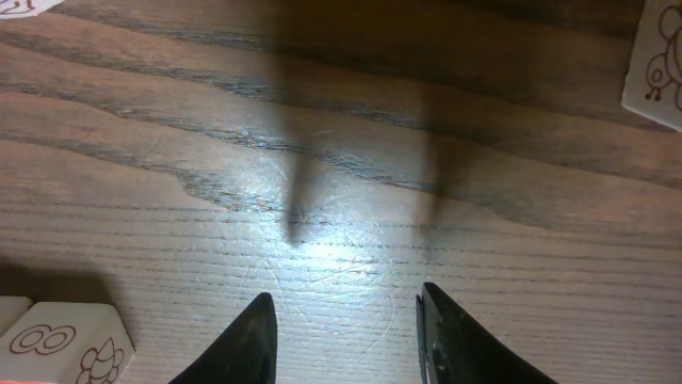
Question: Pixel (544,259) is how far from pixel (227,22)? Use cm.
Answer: 11.4 centimetres

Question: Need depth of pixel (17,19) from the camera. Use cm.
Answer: 8.1 centimetres

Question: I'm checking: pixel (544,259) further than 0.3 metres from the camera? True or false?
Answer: false

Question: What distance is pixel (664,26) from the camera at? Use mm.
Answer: 71 millimetres

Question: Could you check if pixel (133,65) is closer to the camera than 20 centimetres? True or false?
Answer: true

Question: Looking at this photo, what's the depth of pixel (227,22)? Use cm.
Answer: 7.9 centimetres

